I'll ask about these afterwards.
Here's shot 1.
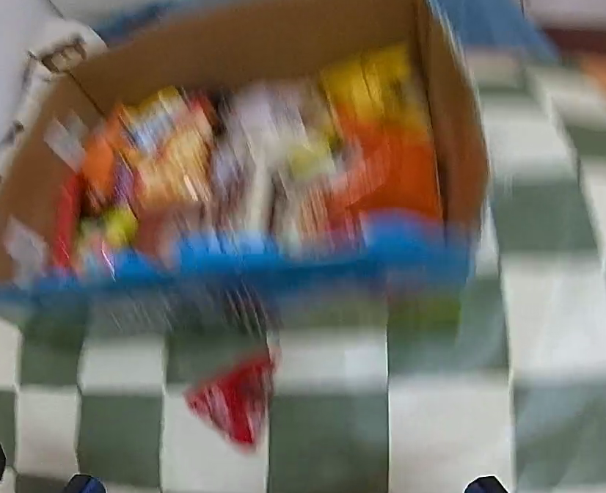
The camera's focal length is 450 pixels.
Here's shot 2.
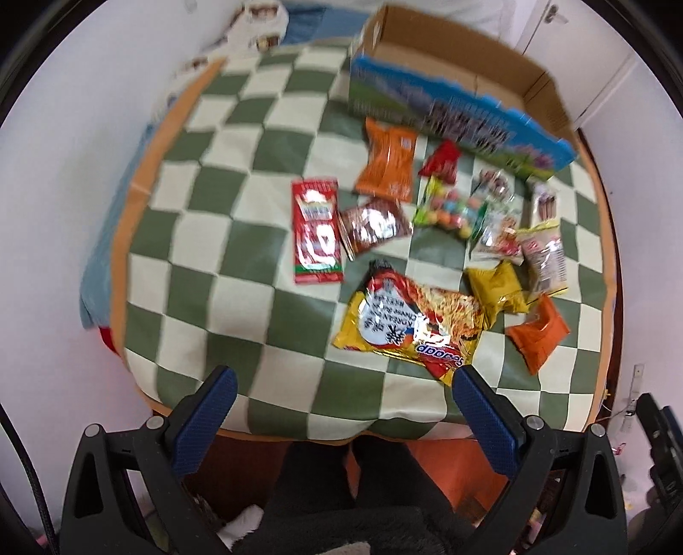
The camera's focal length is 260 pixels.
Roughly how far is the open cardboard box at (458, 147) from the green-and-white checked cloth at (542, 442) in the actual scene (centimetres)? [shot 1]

17.6

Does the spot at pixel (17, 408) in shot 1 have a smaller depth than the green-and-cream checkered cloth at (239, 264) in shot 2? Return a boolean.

false

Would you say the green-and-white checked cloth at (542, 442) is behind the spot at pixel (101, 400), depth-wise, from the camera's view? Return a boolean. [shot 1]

false

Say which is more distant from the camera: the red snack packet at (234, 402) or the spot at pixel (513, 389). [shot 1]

red snack packet at (234, 402)

